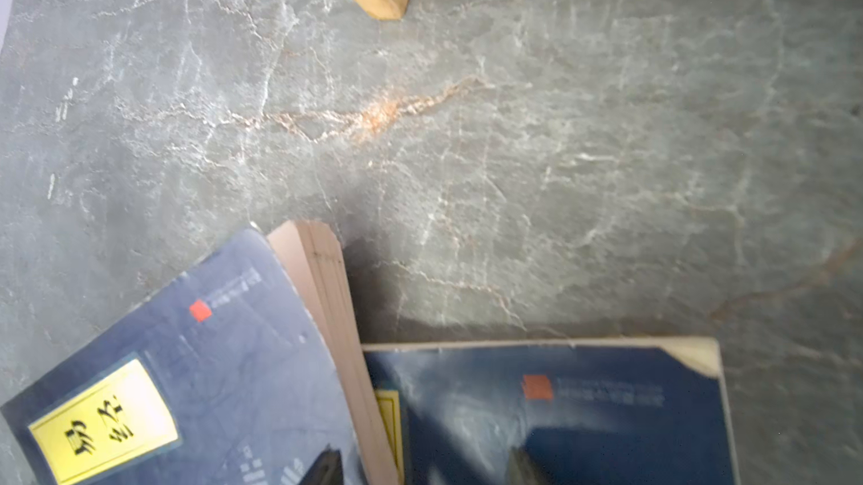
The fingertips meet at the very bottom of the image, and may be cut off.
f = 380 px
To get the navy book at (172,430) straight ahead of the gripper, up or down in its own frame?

Down.

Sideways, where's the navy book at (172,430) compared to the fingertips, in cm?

Left: 8.6cm.

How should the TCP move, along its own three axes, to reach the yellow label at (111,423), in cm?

Left: 12.0cm / down: 3.5cm / forward: 4.4cm.

